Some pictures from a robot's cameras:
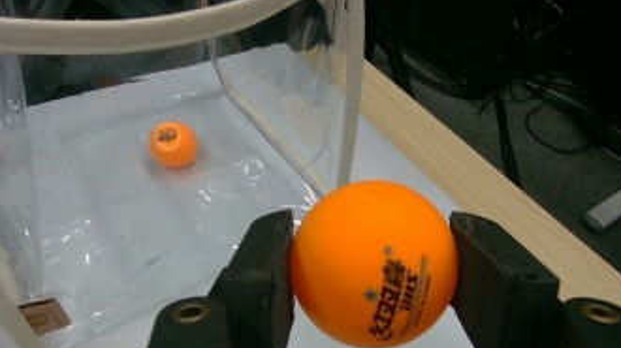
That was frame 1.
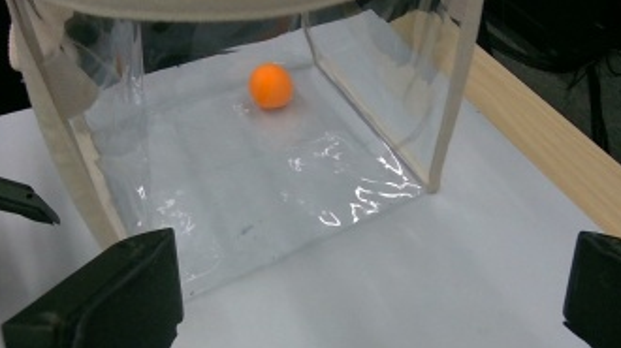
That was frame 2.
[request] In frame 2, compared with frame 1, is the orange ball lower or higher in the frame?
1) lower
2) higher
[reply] 2) higher
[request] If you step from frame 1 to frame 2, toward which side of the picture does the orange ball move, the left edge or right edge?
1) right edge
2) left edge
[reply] 1) right edge
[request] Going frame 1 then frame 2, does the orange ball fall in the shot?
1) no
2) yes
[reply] 1) no
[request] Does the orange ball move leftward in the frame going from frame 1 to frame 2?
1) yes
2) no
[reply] 2) no
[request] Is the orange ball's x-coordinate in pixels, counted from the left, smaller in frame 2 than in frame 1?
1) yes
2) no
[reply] 2) no
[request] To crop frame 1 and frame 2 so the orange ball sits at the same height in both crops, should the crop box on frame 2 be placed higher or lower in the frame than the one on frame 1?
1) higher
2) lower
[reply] 1) higher
